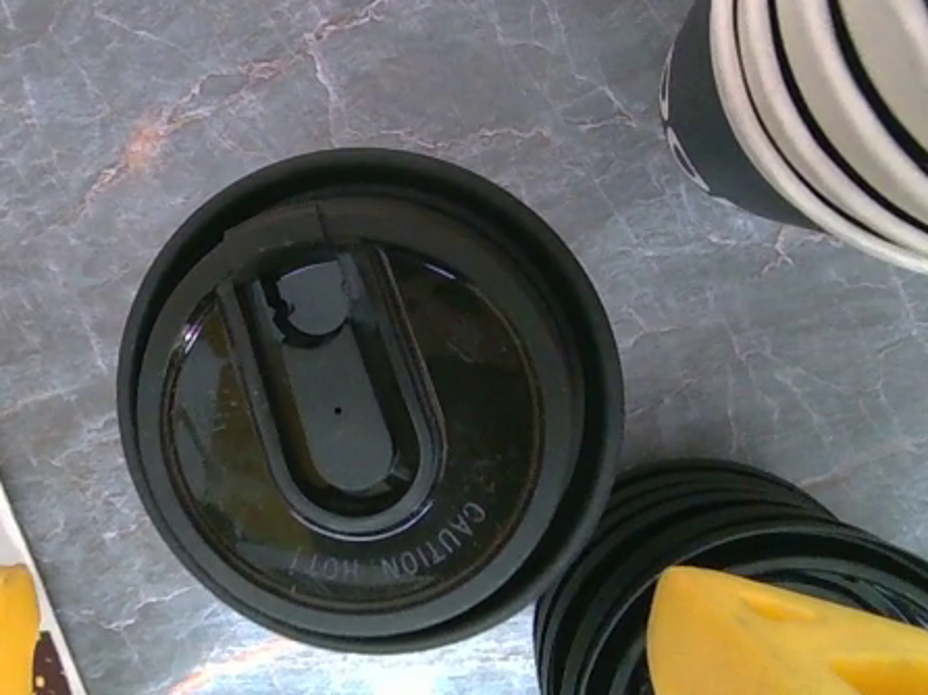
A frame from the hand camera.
Give the horizontal offset in the image from the fingertips to the dark lid at column 369, row 406.
Answer: right by 4 millimeters
Is the dark lid at column 369, row 406 still farther away than 20 millimeters along the line the tool tip is pointing?
(a) Yes
(b) No
Answer: a
